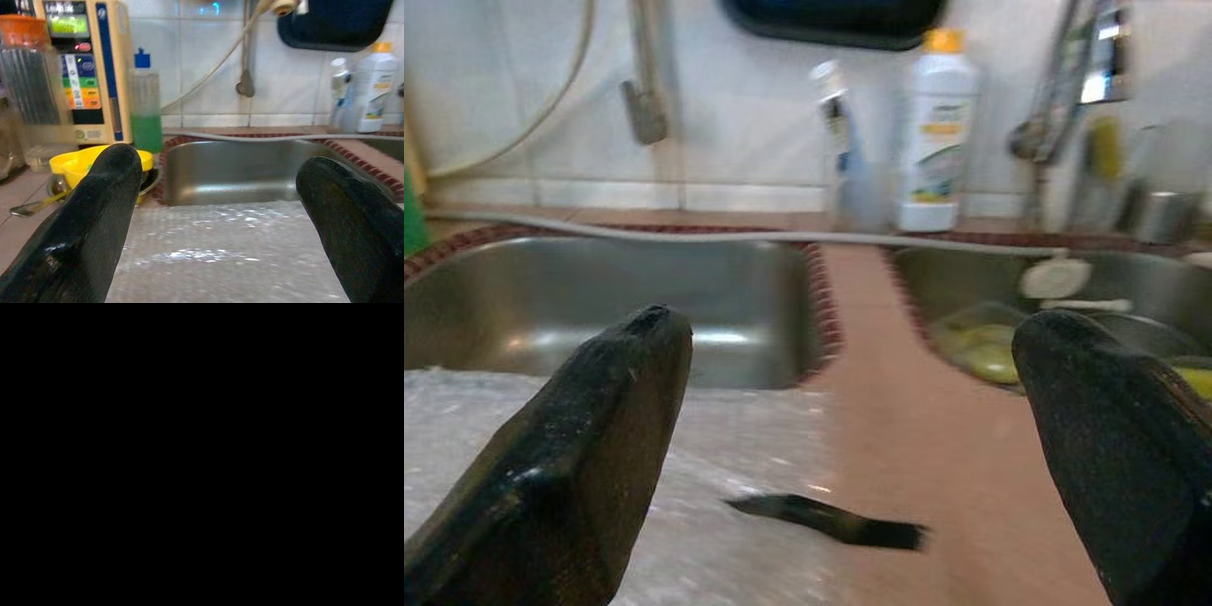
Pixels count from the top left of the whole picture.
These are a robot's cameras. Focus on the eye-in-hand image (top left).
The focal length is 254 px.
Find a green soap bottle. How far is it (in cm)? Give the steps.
Position in the image: (146, 104)
Edges: (131, 102), (160, 100)
Size in pixels = sqrt((160 - 131)^2 + (102 - 100)^2) = 29 px
Real size ≈ 5.6 cm
Depth = focal length * real size / size in pixels = 254 * 5.6 / 29 = 49.0 cm
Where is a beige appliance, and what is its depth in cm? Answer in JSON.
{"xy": [81, 72], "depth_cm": 46.8}
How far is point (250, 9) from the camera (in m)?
0.615
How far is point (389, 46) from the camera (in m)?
0.630
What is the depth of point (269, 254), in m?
0.253
